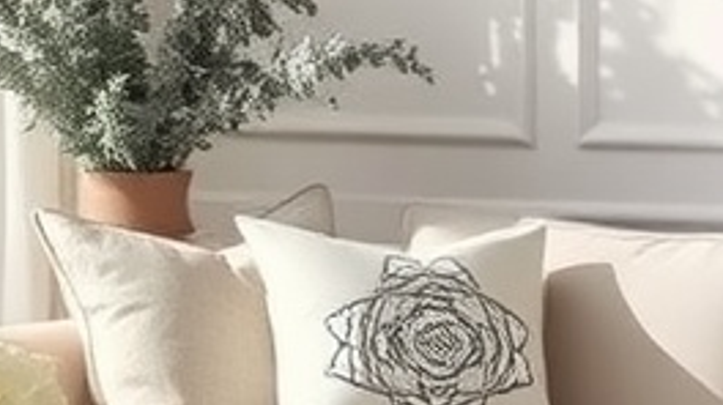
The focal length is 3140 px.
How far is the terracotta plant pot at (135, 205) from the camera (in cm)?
484.8
